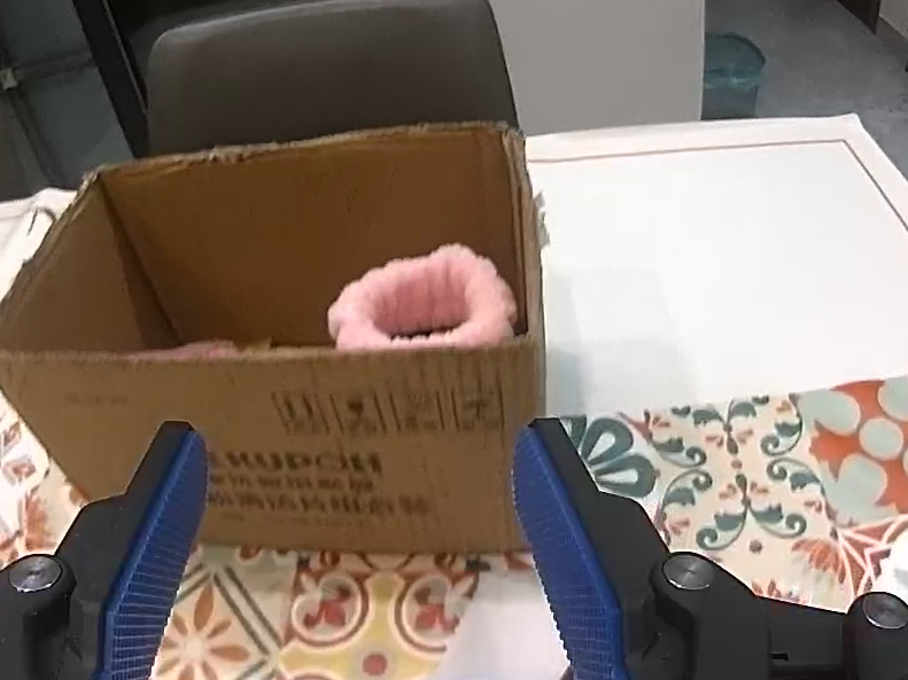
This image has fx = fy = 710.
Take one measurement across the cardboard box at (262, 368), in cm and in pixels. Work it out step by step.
Physical size ≈ 20.2 cm
Endpoints: (249, 144), (273, 548)
Size in pixels = √((273 − 249)² + (548 − 144)²) = 405 px
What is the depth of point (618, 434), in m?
0.349
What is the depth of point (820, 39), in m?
2.126
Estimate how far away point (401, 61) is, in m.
0.648
